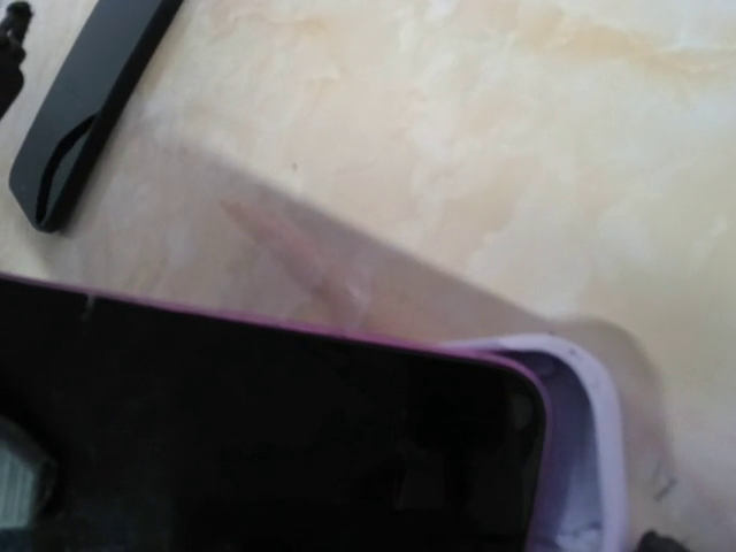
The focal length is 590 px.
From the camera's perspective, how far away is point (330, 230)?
155 millimetres

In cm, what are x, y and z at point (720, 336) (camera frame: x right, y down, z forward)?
(6.5, 1.1, 9.6)

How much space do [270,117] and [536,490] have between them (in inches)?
5.20

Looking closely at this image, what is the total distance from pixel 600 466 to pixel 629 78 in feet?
0.262

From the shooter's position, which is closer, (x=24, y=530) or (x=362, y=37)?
(x=24, y=530)

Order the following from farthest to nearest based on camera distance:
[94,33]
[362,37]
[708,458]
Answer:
[94,33], [362,37], [708,458]

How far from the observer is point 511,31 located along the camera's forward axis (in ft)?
0.443

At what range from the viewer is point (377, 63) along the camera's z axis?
0.519ft

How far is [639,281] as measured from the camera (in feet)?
0.351

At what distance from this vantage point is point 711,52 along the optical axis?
0.106 metres

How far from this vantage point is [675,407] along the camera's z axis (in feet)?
0.323

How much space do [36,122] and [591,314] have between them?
282 millimetres

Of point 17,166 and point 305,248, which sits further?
point 17,166

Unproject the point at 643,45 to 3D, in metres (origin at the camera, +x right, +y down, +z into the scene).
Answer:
(0.061, -0.050, 0.115)

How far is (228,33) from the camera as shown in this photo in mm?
205

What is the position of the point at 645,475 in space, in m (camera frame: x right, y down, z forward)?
(0.052, 0.037, 0.099)

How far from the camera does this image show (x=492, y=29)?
13.8 centimetres

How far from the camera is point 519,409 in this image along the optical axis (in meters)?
0.109

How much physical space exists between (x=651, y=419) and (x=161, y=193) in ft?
0.573

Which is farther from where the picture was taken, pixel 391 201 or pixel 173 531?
pixel 391 201

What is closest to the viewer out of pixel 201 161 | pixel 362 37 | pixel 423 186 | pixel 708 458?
pixel 708 458

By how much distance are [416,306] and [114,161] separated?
0.163 metres

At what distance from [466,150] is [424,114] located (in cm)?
1.7
